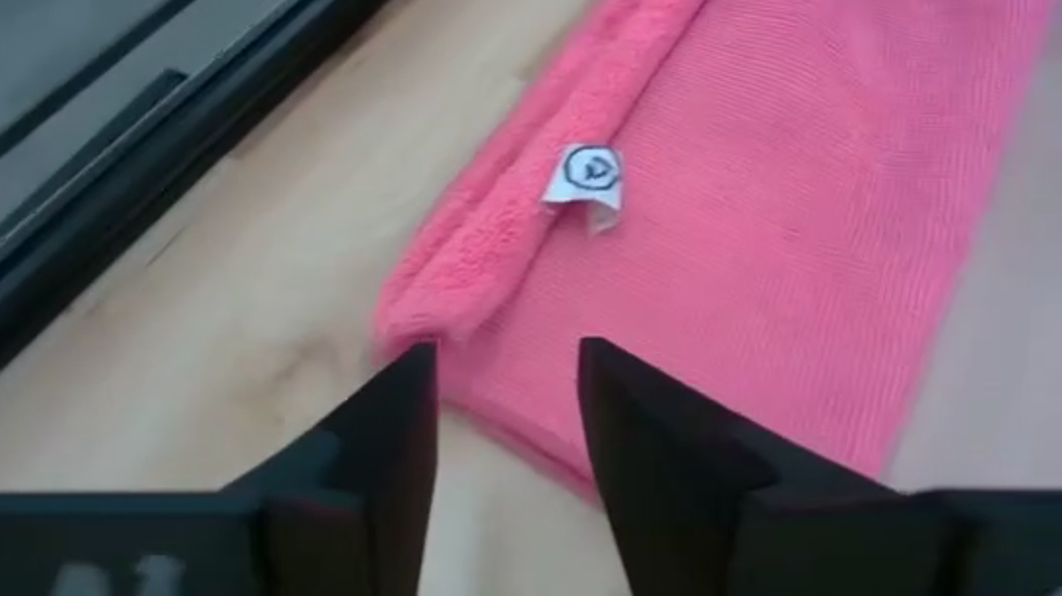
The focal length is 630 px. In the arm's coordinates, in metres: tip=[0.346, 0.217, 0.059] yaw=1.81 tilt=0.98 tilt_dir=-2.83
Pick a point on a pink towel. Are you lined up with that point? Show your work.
Pink towel: pixel (793, 65)
Going straight down, the gripper lands at: (513, 477)
Offset right in the picture ≈ 0.110 m
Offset up in the picture ≈ 0.141 m
Picture right, in the arm's axes = (cos(yaw), sin(yaw)) = (cos(1.81), sin(1.81)) = (-0.237, 0.972)
Picture up, in the arm's axes = (-sin(yaw), cos(yaw)) = (-0.972, -0.237)
Move = offset right × picture right + offset up × picture up = 0.110 × (-0.237, 0.972) + 0.141 × (-0.972, -0.237) = (-0.163, 0.074) m
Target = tip + move = (0.346, 0.217) + (-0.163, 0.074) = (0.183, 0.291) m
Length of the move = √((-0.163)² + 0.074²) = 0.179 m
Lined up (within 0.02 m)? 0.179 ≥ 0.02, so no
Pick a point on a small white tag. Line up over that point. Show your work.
Small white tag: pixel (585, 183)
Going straight down, the gripper lands at: (513, 477)
Offset right in the picture ≈ 0.028 m
Offset up in the picture ≈ 0.086 m
Picture right, in the arm's axes = (cos(yaw), sin(yaw)) = (cos(1.81), sin(1.81)) = (-0.237, 0.972)
Picture up, in the arm's axes = (-sin(yaw), cos(yaw)) = (-0.972, -0.237)
Move = offset right × picture right + offset up × picture up = 0.028 × (-0.237, 0.972) + 0.086 × (-0.972, -0.237) = (-0.090, 0.007) m
Target = tip + move = (0.346, 0.217) + (-0.090, 0.007) = (0.256, 0.224) m
Length of the move = √((-0.090)² + 0.007²) = 0.090 m
Lined up before the move (within 0.02 m)? 0.090 ≥ 0.02, so no
